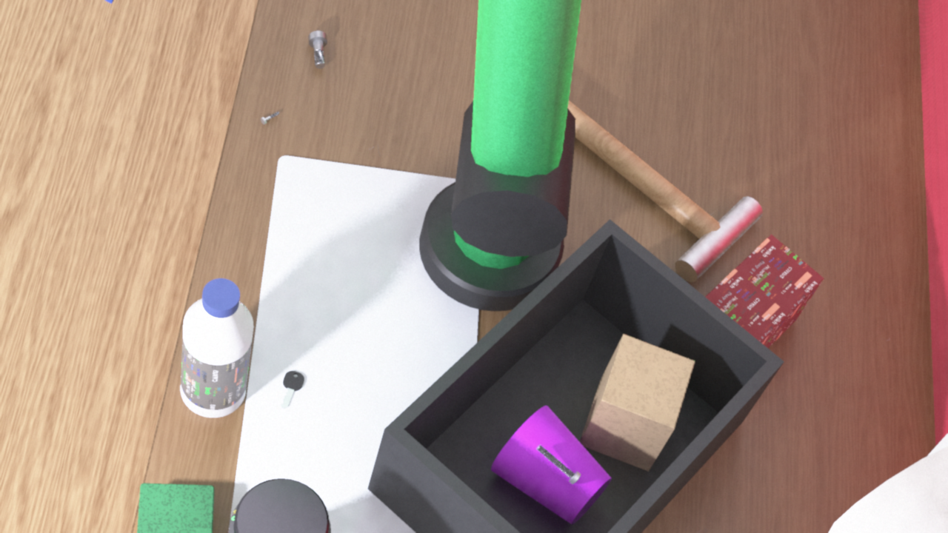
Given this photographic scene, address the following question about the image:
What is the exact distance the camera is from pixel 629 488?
1.52 m

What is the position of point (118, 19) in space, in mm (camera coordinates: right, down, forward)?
(-566, -394, 2706)

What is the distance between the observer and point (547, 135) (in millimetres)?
1415

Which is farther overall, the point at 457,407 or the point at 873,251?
the point at 873,251

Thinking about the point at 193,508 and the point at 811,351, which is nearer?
the point at 193,508

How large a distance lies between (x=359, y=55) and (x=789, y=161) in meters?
0.46

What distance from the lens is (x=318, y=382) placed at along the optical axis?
60.12 inches

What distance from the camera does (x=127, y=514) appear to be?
2.28m

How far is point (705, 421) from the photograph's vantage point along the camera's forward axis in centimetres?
157.0

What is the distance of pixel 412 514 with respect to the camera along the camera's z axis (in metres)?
1.45

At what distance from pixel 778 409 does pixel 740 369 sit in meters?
0.11

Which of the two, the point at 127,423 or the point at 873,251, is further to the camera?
the point at 127,423

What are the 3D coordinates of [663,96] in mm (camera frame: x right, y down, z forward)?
(198, -177, 1770)

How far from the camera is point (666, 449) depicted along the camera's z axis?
1548 mm

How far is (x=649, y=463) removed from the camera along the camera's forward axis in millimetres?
1519

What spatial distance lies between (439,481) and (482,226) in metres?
0.24

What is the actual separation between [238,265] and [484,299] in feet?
0.76

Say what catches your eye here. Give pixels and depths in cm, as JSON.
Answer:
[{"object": "box", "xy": [637, 403], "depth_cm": 146.4}, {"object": "cup", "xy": [546, 474], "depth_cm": 144.6}]
